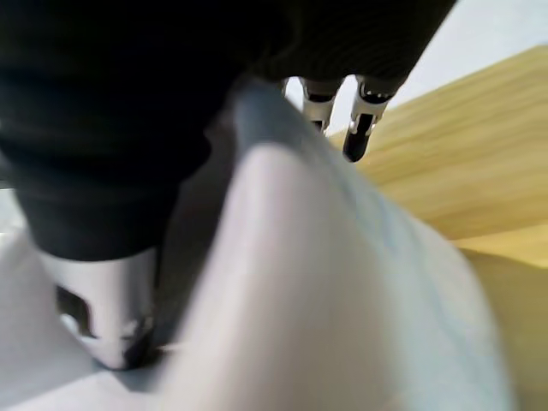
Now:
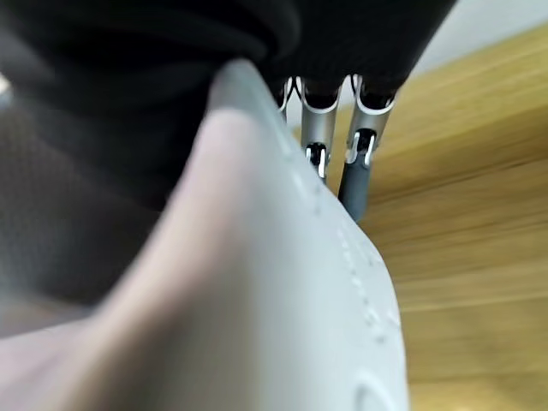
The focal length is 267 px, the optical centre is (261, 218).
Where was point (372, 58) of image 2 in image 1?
on the gripper
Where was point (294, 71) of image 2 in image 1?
on the gripper
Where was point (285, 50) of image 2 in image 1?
on the gripper
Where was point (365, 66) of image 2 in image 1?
on the gripper
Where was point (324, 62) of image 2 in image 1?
on the gripper
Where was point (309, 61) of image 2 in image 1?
on the gripper
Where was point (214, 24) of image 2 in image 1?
on the gripper
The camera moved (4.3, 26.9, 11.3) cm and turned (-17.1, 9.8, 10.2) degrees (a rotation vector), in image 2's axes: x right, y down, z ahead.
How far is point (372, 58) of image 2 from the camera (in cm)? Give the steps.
In image 1: it moves with the camera, so can't triangulate
Depth: about 4.8 cm
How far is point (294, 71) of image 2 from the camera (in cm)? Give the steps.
In image 1: it moves with the camera, so can't triangulate
Depth: about 4.9 cm
